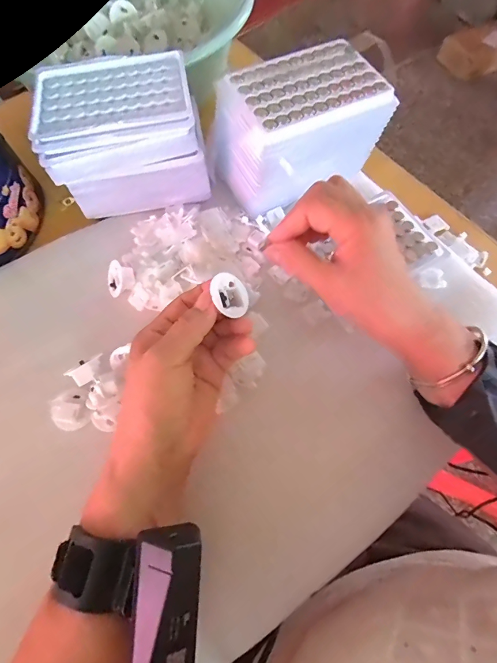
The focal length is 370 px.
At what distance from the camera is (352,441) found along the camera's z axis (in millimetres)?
320

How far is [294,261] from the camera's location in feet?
0.851

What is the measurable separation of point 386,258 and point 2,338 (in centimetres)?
32.8

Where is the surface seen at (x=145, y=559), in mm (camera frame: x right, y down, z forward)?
(-52, 116, 189)

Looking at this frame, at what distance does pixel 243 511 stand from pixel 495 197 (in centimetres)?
145.0

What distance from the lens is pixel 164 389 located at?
0.228 m

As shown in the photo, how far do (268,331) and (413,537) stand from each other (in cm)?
26.2

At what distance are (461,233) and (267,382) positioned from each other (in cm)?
24.6

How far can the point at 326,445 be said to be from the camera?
1.053 ft

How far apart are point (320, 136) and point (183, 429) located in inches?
10.26

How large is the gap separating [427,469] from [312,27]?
2102 mm

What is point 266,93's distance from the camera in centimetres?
30.7

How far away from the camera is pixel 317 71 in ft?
1.046

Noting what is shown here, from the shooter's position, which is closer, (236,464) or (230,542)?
(230,542)

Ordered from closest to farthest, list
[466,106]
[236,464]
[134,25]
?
[236,464] < [134,25] < [466,106]

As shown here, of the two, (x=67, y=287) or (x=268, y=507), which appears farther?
(x=67, y=287)

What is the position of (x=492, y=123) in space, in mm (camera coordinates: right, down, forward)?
(973, -830, 1481)

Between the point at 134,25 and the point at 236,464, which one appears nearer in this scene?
the point at 236,464

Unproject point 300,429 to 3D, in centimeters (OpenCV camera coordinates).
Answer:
(4.6, 8.6, 32.5)

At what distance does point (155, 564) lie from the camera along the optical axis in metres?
0.186

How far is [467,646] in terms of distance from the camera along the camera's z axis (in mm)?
193

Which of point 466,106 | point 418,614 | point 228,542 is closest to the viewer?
point 418,614

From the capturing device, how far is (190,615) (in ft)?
0.620
